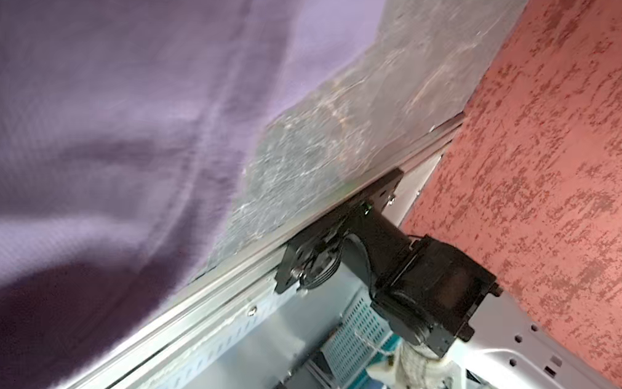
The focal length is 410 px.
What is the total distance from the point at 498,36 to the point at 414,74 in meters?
0.215

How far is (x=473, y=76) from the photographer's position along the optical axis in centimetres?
50.5

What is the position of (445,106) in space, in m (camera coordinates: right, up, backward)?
(0.161, 0.098, -0.488)

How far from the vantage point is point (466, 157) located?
65.0 cm

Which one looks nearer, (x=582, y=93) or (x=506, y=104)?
(x=582, y=93)

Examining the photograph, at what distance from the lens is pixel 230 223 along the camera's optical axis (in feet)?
0.800

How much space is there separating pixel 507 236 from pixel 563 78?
0.782 feet

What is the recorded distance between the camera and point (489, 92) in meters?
0.599

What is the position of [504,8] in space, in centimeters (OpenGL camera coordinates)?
(20.5, 18.4, -42.8)

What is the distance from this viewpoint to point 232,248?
0.271 meters

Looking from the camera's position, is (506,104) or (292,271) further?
(506,104)

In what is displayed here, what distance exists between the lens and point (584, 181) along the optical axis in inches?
22.25

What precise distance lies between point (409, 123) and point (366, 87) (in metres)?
0.145

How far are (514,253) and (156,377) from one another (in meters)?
0.568

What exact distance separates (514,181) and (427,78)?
0.338m

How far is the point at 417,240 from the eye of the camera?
0.366 meters

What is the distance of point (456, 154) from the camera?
2.162ft

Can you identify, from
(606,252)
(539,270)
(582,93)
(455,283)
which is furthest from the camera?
(539,270)

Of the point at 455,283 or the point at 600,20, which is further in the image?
the point at 600,20

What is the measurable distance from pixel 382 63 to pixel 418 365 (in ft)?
2.270

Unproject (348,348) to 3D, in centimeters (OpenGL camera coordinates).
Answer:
(8.2, -30.6, -88.2)

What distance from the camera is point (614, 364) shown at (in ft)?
2.045

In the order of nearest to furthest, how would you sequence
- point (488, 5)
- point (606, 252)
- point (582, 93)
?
1. point (488, 5)
2. point (582, 93)
3. point (606, 252)
